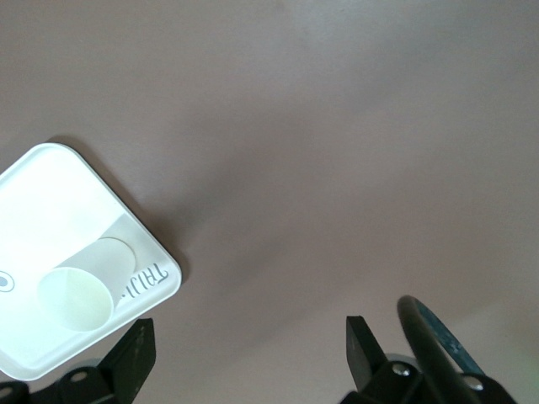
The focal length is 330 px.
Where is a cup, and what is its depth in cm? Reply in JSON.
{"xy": [79, 294], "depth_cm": 34.6}
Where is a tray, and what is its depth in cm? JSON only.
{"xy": [59, 206], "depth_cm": 36.5}
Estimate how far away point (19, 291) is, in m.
0.410
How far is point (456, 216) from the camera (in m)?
0.368
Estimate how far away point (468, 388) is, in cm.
9.0
